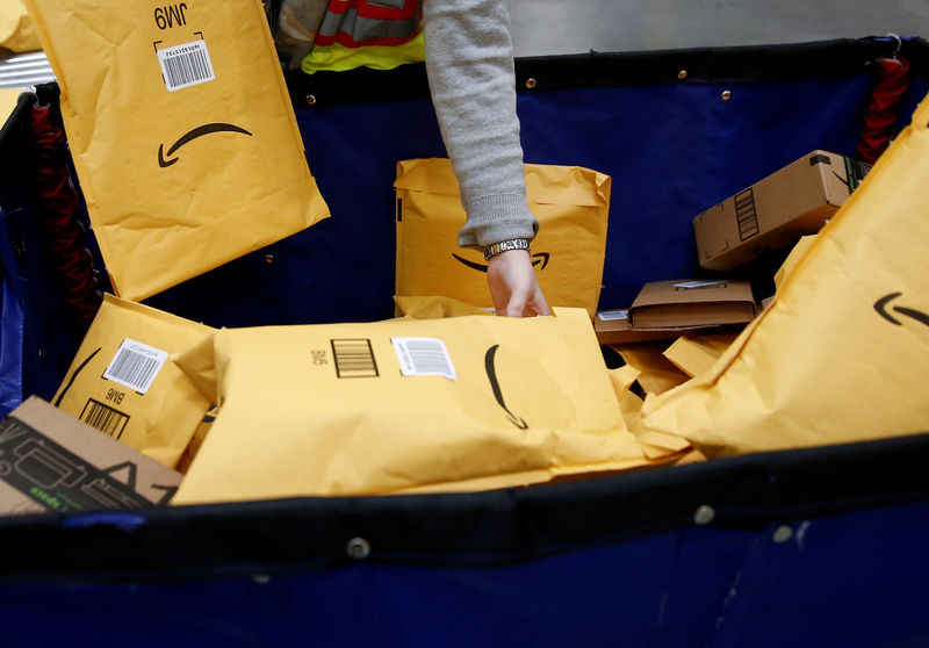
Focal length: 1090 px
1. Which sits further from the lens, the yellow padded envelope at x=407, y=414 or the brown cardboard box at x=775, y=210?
The brown cardboard box.
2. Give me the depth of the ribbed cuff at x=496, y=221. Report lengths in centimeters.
~133.6 centimeters.
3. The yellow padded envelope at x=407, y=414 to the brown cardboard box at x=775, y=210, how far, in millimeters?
~766 millimeters.
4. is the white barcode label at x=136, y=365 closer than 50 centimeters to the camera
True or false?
False.
